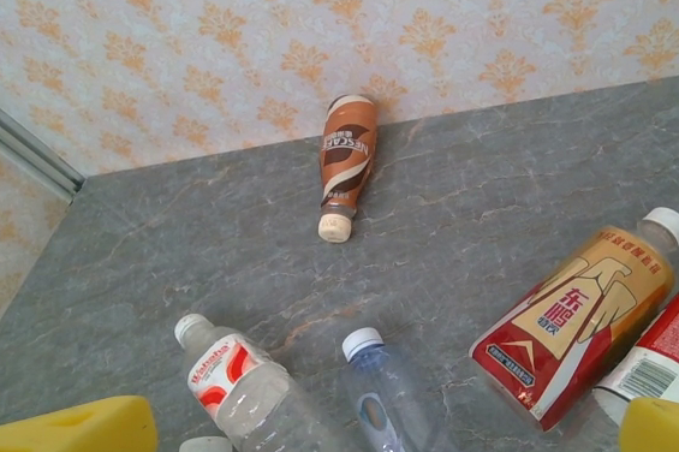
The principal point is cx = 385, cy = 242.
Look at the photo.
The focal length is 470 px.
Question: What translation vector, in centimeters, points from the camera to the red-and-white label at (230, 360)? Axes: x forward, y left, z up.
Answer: [37.5, 12.5, -9.4]

